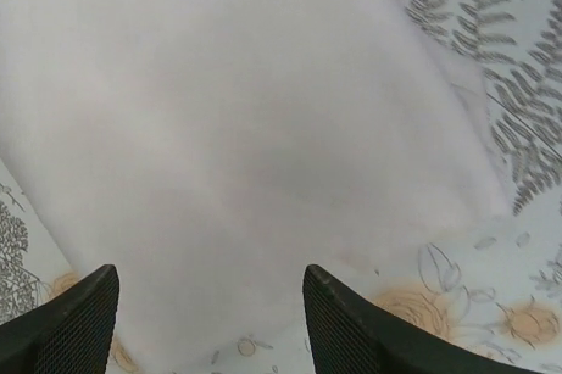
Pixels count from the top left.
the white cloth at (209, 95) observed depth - 8.8 inches
